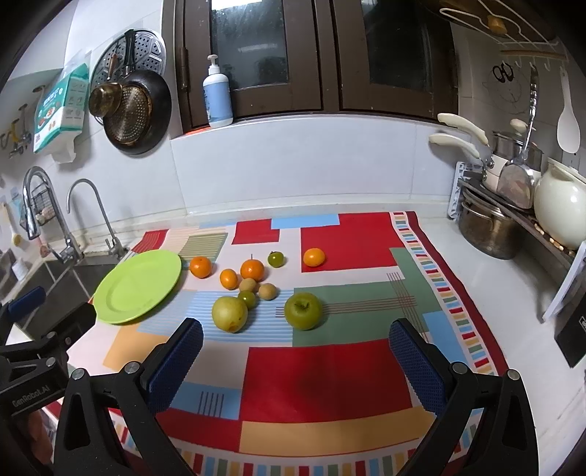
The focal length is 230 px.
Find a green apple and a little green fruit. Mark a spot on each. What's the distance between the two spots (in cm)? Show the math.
Green apple: pixel (302, 308), depth ≈ 27.0 cm
Little green fruit: pixel (247, 296), depth ≈ 31.5 cm
Offset in the image plane ≈ 7.8 cm
Depth offset = 31.5 − 27.0 = 4.5 cm
Total distance = √(offset in the image plane² + depth offset²) = √(7.8² + 4.5²) = 9.0 cm
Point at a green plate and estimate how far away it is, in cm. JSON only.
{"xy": [141, 281], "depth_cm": 37.9}
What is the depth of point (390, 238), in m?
0.453
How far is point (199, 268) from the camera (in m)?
0.373
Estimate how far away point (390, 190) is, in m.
0.513
